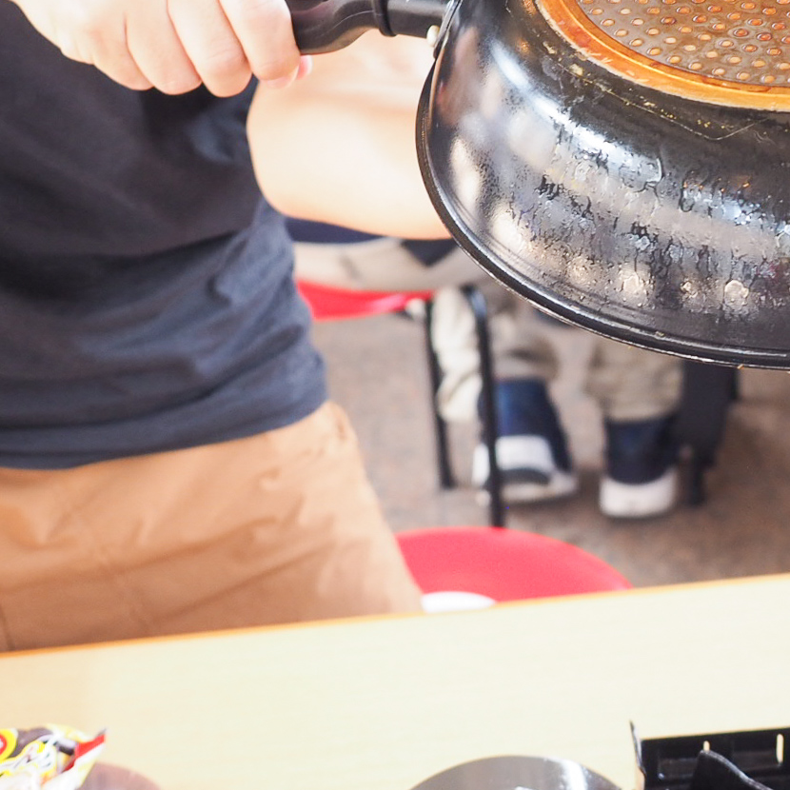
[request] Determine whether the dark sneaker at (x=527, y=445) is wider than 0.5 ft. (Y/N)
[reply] N
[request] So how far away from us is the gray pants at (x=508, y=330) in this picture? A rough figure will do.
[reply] about 9 ft
